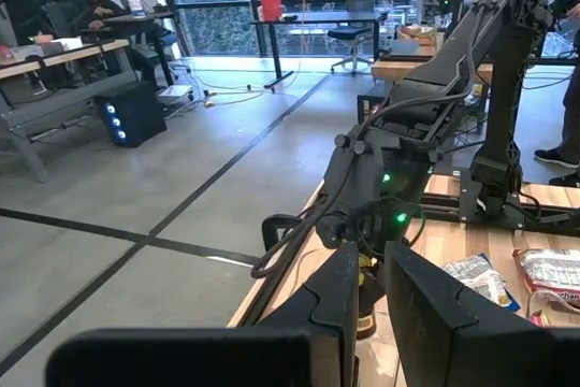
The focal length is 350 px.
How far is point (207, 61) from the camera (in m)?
5.29
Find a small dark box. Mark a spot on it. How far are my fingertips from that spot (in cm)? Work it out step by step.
Where the fingertips would meet: pixel (375, 257), depth ≈ 11.0 cm
Small dark box: pixel (130, 109), depth ≈ 319.3 cm
Ahead = object depth - fingertip depth = 319.3 - 11.0 = 308.3 cm
Right of the fingertips ≈ -198.4 cm
Down from the fingertips ≈ -83.1 cm
Total distance = sqrt(ahead^2 + right^2 + down^2) = sqrt(308.3^2 + (-198.4)^2 + (-83.1)^2) = 375.9 cm
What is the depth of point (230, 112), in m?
3.87
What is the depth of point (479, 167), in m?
0.66
